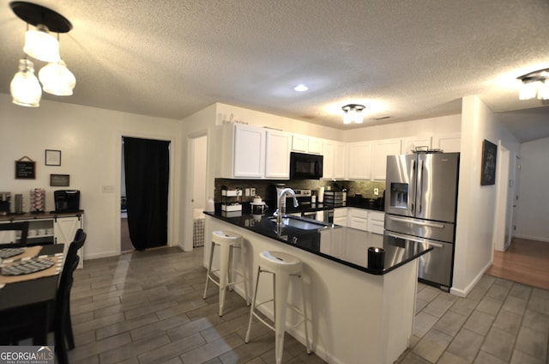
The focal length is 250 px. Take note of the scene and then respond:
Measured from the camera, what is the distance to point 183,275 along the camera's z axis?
11.6ft

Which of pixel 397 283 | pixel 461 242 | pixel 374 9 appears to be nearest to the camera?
pixel 374 9

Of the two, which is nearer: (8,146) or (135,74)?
(135,74)

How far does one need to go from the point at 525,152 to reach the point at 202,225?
791cm

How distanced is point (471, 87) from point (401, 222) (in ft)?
6.34

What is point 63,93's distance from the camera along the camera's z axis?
5.66 feet

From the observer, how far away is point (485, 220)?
3.67 m

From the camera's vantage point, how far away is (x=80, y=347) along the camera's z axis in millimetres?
2066

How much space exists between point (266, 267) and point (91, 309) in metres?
2.07

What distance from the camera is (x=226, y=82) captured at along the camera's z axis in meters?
2.81

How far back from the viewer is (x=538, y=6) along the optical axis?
4.67 feet

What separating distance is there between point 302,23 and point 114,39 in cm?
147

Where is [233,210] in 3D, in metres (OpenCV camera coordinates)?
(-0.60, 0.42, 3.64)

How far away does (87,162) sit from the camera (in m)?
4.04

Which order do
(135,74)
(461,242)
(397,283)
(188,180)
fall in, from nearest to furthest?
(397,283) < (135,74) < (461,242) < (188,180)

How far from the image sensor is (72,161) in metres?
3.92

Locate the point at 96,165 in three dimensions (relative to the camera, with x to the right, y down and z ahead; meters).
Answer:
(-2.96, -0.28, 4.11)

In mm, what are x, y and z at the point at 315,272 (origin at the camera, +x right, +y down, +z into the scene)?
(343, 762, 2084)

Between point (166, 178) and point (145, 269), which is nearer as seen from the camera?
point (145, 269)

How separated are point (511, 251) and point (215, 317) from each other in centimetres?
611

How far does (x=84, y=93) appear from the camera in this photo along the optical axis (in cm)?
328

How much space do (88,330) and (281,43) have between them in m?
3.04
